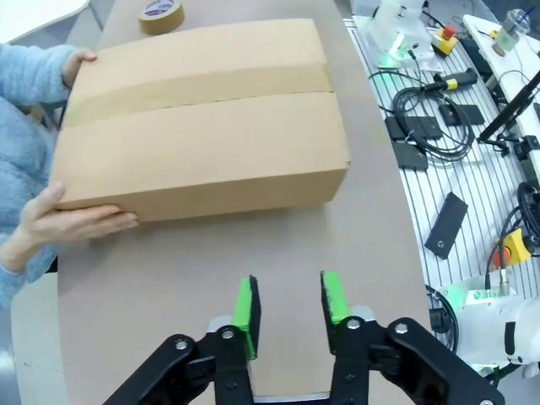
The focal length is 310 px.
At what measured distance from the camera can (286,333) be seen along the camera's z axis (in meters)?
0.41

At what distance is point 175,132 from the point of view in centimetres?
31.9

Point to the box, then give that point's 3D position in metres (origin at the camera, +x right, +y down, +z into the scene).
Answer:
[202,119], at (-0.073, -0.096, 0.324)

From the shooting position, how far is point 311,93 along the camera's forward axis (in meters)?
0.33

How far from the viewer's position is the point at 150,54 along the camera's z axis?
0.36 m

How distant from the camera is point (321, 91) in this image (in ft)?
1.10

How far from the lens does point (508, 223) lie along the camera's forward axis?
0.57 metres

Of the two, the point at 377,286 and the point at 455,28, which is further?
the point at 455,28

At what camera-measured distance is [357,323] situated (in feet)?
0.34

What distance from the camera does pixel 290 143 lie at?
1.025 feet

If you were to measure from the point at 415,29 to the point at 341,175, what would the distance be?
0.68 m

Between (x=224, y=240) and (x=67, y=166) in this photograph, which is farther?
(x=224, y=240)

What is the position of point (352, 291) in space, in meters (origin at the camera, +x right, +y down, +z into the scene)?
(0.124, 0.125, 0.427)

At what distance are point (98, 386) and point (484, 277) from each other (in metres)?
0.79

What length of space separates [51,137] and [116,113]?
1.115 ft

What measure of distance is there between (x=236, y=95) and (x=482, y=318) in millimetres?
569

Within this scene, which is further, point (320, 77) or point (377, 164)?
point (377, 164)

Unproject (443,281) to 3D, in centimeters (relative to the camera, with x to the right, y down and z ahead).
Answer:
(37.7, 16.1, 57.0)
